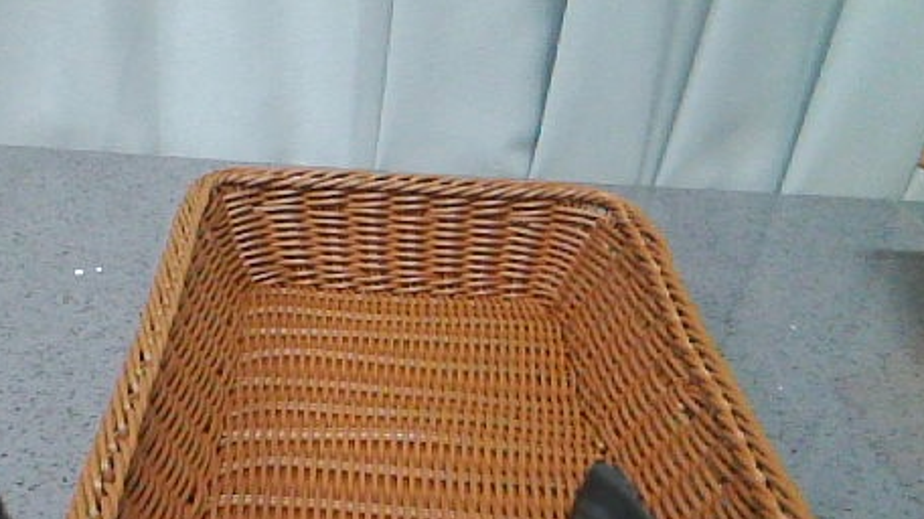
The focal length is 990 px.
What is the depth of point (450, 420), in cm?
45.9
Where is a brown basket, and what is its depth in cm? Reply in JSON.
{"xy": [381, 376], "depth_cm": 48.6}
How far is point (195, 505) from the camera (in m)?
0.390
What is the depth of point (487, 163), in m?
0.728
